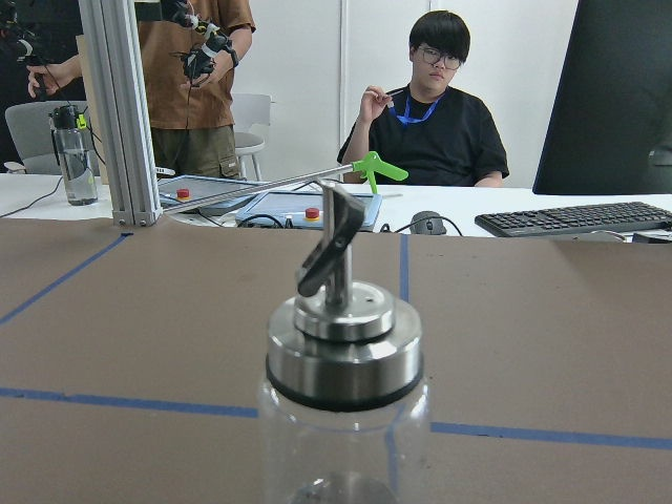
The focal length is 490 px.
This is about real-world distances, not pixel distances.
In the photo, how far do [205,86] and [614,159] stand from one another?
4.370 ft

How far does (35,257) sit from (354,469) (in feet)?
2.06

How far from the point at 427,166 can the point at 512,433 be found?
4.516ft

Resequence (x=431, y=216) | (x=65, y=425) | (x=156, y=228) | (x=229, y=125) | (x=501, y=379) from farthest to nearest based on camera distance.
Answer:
(x=229, y=125)
(x=431, y=216)
(x=156, y=228)
(x=501, y=379)
(x=65, y=425)

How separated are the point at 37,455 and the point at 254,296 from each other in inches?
9.95

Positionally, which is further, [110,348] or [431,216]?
[431,216]

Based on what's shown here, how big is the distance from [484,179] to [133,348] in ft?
4.71

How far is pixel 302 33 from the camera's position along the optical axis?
237.0 cm

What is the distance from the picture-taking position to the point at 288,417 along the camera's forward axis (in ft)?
0.49

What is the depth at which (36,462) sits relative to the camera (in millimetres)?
314

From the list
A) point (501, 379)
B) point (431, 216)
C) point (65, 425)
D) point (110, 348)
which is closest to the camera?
point (65, 425)

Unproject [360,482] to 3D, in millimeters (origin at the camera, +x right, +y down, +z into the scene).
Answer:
(7, 69, 145)

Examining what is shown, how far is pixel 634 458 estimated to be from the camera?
0.32 metres

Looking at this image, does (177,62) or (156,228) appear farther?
(177,62)

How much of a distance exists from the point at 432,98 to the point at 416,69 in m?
0.11

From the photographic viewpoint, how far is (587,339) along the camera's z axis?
17.88 inches

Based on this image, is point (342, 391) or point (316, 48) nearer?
point (342, 391)

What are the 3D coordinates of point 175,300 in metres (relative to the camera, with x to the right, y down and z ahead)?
(-0.174, 0.054, 0.523)

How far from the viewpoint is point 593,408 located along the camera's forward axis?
365 mm

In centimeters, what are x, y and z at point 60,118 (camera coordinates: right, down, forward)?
(-64.4, -30.8, 112.8)

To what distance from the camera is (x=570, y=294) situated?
54.1cm

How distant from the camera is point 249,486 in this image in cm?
29.8

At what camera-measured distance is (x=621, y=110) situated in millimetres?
731
